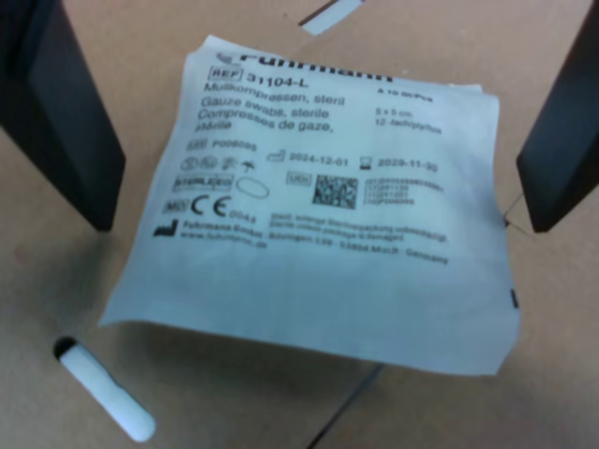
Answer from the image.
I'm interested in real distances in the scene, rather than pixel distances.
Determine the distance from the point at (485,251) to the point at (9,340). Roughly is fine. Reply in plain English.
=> roughly 0.09 m
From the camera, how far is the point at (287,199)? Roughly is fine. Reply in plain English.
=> Somewhere near 0.11 m.
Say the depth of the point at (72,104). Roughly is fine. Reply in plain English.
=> Close to 0.10 m.
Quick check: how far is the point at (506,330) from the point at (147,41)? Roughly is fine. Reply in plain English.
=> Best guess: 0.13 m.
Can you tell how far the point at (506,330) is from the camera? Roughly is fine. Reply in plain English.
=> It's about 0.10 m away.
